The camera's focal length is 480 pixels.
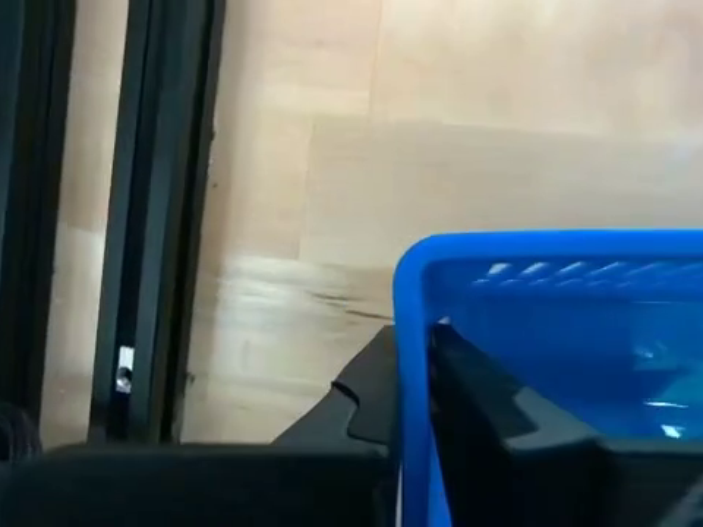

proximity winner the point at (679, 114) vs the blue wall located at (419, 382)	blue wall located at (419, 382)
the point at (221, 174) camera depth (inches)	6.2
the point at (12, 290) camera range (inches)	6.3
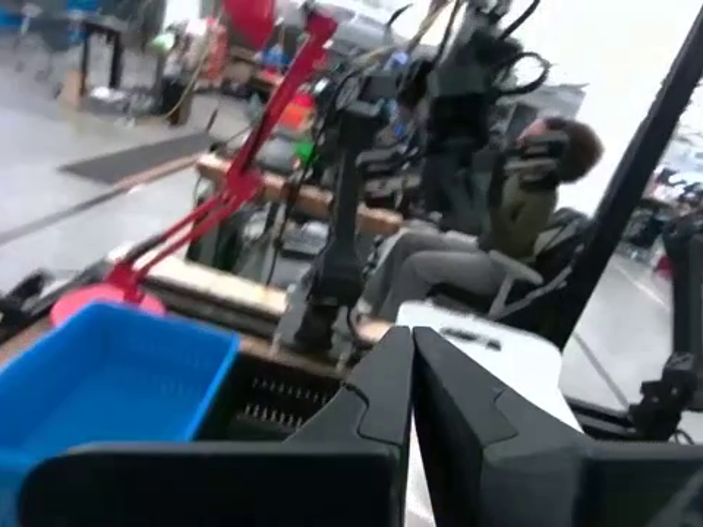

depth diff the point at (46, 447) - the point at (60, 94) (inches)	-192.5
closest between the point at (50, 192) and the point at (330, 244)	point at (330, 244)
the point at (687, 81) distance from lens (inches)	23.1
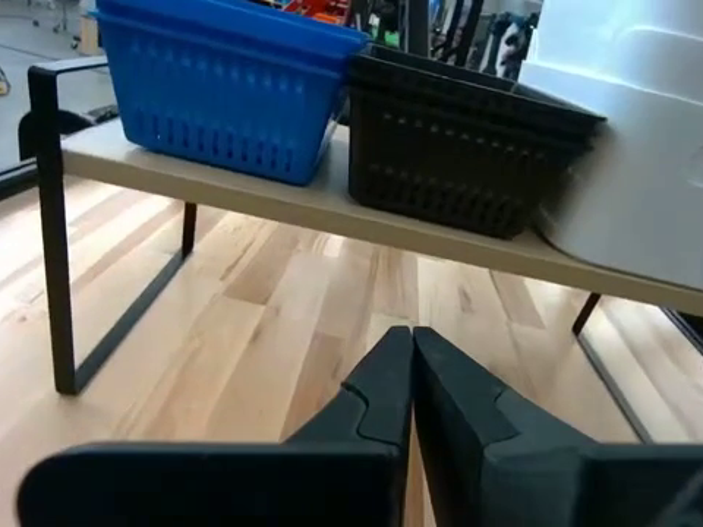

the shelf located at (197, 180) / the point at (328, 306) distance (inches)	8.3
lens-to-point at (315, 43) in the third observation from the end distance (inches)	6.0
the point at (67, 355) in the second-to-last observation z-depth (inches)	13.1
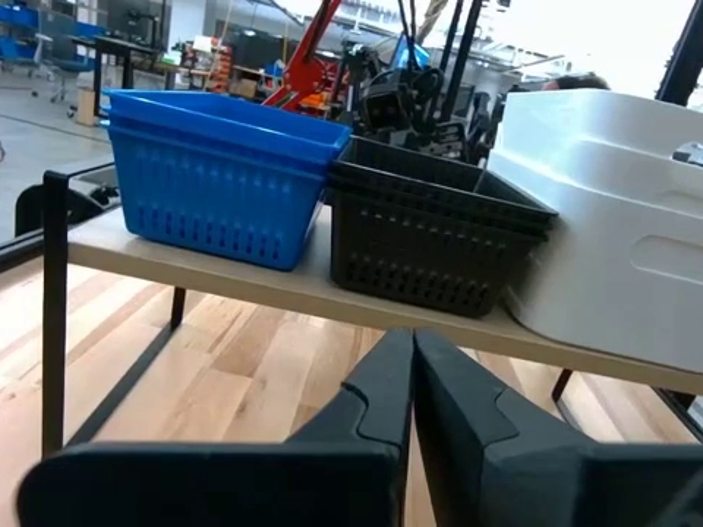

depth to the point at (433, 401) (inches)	3.1
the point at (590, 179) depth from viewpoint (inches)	8.7
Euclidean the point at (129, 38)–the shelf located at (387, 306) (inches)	225.2
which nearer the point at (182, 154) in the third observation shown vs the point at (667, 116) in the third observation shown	point at (667, 116) in the third observation shown
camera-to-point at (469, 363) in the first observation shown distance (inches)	3.2
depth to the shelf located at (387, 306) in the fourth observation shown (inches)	9.8
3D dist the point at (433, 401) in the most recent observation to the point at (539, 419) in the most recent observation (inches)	0.8
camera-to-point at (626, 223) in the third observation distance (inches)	8.5
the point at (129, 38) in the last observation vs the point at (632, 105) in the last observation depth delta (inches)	186.9
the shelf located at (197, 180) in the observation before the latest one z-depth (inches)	8.5
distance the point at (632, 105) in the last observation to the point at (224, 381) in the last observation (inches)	13.2
